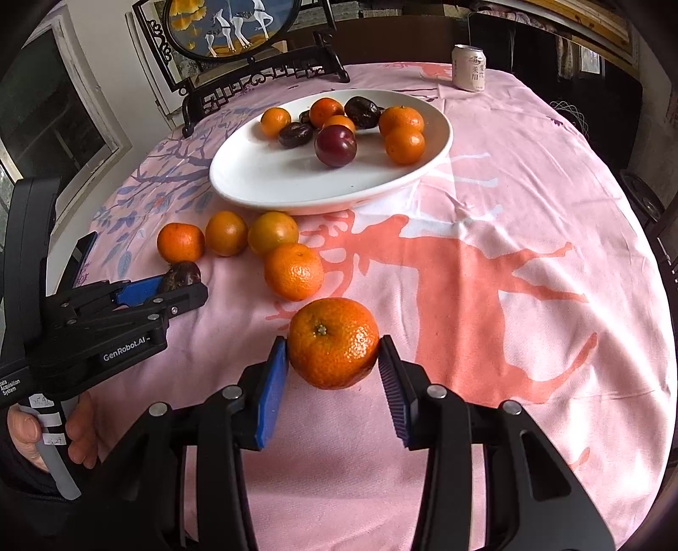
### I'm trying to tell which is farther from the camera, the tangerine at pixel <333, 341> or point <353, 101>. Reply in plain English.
Between point <353, 101> and the tangerine at pixel <333, 341>, the one that lies farther from the camera is point <353, 101>.

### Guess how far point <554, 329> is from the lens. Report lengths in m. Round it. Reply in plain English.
The estimated depth of point <554, 329> from the camera is 0.12 m.

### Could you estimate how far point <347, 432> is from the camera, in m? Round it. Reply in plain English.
In this image, the depth of point <347, 432> is roughly 0.12 m.

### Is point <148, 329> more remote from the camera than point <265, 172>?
no

